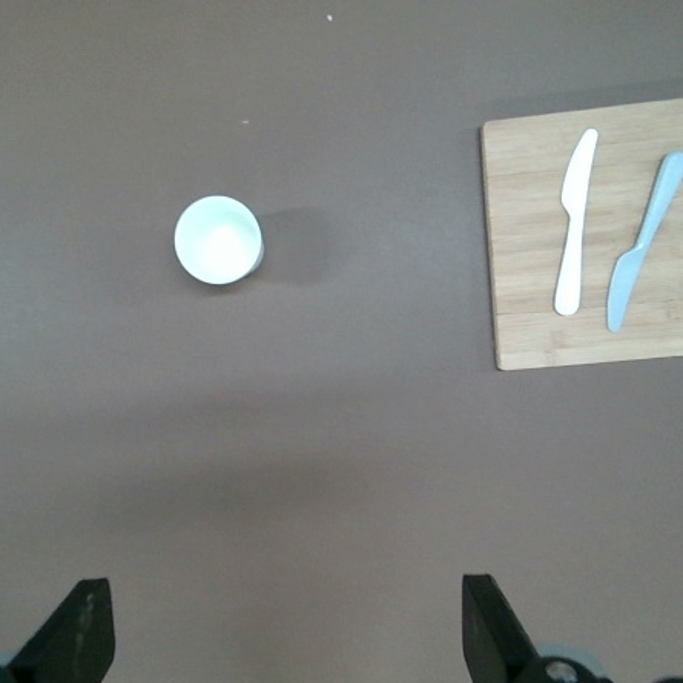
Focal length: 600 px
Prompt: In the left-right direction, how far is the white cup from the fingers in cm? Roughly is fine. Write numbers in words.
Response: Left: nine centimetres

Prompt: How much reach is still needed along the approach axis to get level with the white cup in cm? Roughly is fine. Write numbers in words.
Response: Forty-one centimetres

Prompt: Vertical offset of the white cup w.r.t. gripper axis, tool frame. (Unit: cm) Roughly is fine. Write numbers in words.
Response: Up: fourteen centimetres

